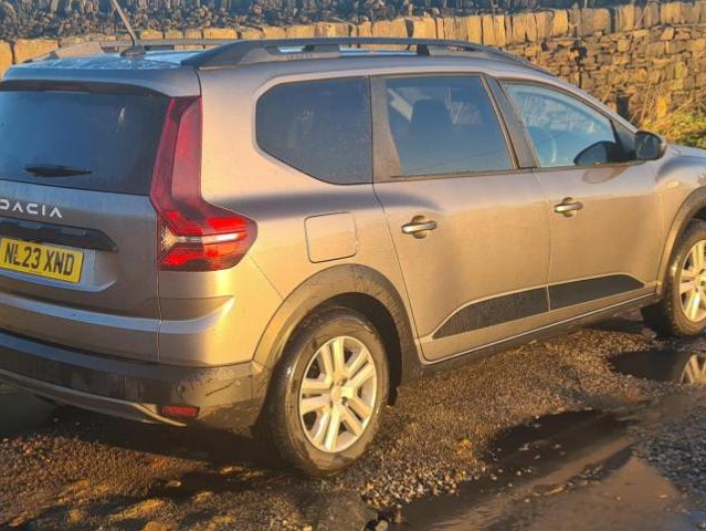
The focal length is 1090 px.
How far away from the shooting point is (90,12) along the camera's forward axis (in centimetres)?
1616

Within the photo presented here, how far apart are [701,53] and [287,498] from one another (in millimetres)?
13574

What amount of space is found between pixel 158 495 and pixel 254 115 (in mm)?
1591

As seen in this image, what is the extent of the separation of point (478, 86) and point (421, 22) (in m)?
5.94

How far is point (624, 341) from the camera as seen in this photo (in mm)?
6659

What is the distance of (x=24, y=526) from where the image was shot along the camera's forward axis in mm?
4142

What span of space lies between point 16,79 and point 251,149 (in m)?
1.18

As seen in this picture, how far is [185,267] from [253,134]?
2.11 ft

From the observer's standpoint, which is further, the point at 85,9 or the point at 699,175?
the point at 85,9

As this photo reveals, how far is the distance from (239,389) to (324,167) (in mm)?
1020

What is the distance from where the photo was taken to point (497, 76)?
546 centimetres

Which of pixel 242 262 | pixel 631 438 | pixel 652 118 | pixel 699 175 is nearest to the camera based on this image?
pixel 242 262

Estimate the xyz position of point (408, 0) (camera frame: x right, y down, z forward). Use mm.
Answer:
(908, -4369, 18027)

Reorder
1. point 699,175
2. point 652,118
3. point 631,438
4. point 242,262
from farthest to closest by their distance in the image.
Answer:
1. point 652,118
2. point 699,175
3. point 631,438
4. point 242,262

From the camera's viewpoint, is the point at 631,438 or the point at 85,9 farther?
the point at 85,9

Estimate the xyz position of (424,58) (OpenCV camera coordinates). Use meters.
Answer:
(0.34, -0.99, 5.21)

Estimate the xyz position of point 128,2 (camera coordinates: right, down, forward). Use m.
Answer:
(-3.80, -4.45, 18.31)

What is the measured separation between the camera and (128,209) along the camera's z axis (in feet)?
13.4

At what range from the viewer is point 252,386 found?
421cm

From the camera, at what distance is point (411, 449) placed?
4.90 meters

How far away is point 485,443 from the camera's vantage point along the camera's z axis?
5.01 meters

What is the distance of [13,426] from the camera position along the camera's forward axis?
5.28 metres

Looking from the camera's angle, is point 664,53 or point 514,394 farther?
point 664,53
